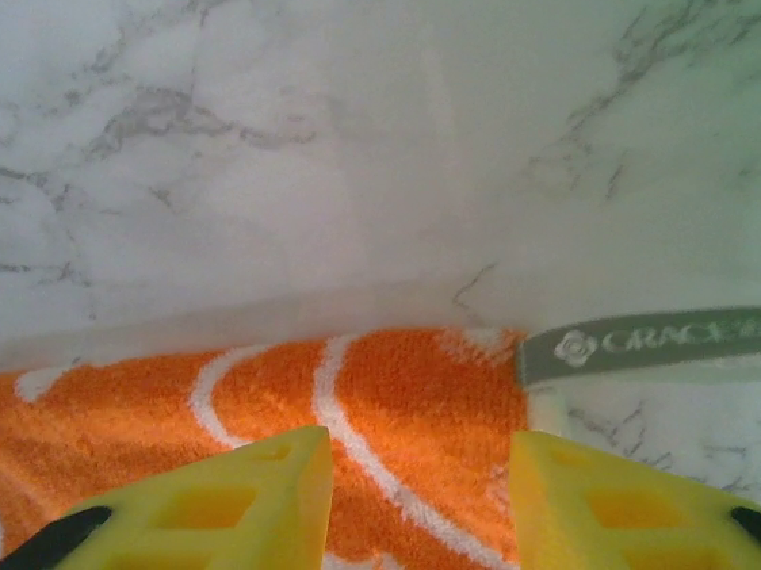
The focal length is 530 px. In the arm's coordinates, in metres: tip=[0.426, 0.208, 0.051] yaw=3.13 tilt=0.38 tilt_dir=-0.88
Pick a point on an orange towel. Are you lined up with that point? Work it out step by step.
Orange towel: pixel (420, 408)
Where the gripper would land: (442, 415)
Gap right in the picture ~ -0.005 m
Gap up in the picture ~ 0.001 m
Picture right, in the arm's axes = (cos(yaw), sin(yaw)) = (cos(3.13), sin(3.13)) = (-1.000, 0.012)
Picture up, in the arm's axes = (-sin(yaw), cos(yaw)) = (-0.012, -1.000)
Move = gap right * picture right + gap up * picture up = -0.005 * (-1.000, 0.012) + 0.001 * (-0.012, -1.000) = (0.005, -0.001) m
Goal = tip + move = (0.426, 0.208) + (0.005, -0.001) = (0.431, 0.207) m
Distance to move = sqrt(0.005**2 + (-0.001)**2) = 0.005 m
Lined up (within 0.02 m)? 0.005 < 0.02, so yes
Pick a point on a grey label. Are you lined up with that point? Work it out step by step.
Grey label: pixel (549, 352)
Where the gripper would land: (442, 415)
Gap right in the picture ~ 0.021 m
Gap up in the picture ~ 0.013 m
Picture right, in the arm's axes = (cos(yaw), sin(yaw)) = (cos(3.13), sin(3.13)) = (-1.000, 0.012)
Picture up, in the arm's axes = (-sin(yaw), cos(yaw)) = (-0.012, -1.000)
Move = gap right * picture right + gap up * picture up = 0.021 * (-1.000, 0.012) + 0.013 * (-0.012, -1.000) = (-0.021, -0.013) m
Goal = tip + move = (0.426, 0.208) + (-0.021, -0.013) = (0.405, 0.195) m
Distance to move = sqrt((-0.021)**2 + (-0.013)**2) = 0.025 m
Lined up (within 0.02 m)? 0.025 >= 0.02, so no
